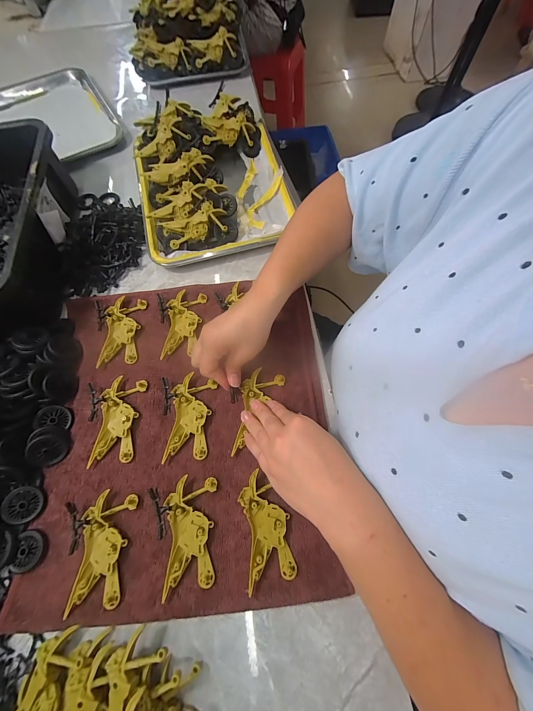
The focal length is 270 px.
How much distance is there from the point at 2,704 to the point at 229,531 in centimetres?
23.7

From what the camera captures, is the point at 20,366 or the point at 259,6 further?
the point at 259,6

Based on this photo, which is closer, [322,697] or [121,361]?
[322,697]

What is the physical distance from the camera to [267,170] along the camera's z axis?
1.627ft

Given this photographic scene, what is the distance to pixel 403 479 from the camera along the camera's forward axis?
19.9 centimetres

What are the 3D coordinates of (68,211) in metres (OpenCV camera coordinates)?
(-0.351, -0.254, 0.471)

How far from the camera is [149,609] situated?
25.8 cm

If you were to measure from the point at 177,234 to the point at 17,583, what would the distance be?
0.462 m

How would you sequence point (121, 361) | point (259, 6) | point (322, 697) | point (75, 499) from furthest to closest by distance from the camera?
point (259, 6), point (121, 361), point (75, 499), point (322, 697)

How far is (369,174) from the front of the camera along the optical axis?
0.292 m

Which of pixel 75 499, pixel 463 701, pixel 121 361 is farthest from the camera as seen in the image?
pixel 121 361

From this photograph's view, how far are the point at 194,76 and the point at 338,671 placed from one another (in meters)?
1.048

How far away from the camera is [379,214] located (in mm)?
297

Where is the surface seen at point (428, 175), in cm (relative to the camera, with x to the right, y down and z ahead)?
(14.1, -15.6, 23.1)

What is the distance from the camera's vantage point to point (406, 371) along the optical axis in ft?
0.712

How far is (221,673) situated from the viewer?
0.804 ft

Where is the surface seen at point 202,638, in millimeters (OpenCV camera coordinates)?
(-61, 271, 256)

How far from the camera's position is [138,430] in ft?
1.062

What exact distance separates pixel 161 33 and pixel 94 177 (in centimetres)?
38.7

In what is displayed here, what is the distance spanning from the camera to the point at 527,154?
169 mm

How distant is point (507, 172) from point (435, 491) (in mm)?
220

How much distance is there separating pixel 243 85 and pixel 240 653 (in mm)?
1035
